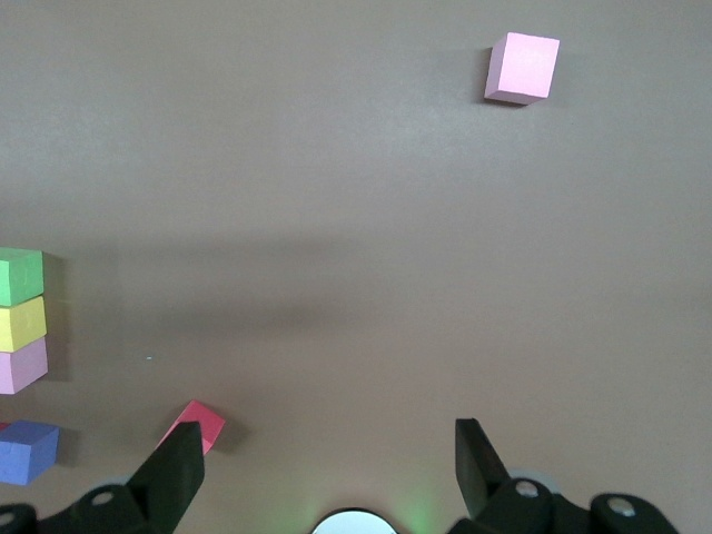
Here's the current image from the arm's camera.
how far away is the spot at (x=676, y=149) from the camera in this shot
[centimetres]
55.3 cm
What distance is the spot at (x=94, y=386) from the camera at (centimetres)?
63.8 cm
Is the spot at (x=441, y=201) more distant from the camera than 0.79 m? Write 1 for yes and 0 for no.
0
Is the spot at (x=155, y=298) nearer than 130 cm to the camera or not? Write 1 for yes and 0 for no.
1
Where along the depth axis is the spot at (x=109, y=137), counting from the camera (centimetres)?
56.0 cm
